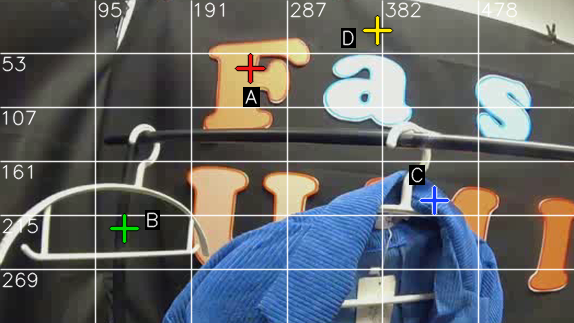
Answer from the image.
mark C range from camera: 29.8cm
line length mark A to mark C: 71.8cm
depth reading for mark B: 40.4cm
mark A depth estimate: 89.6cm
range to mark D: 90.3cm
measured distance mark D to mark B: 84.9cm
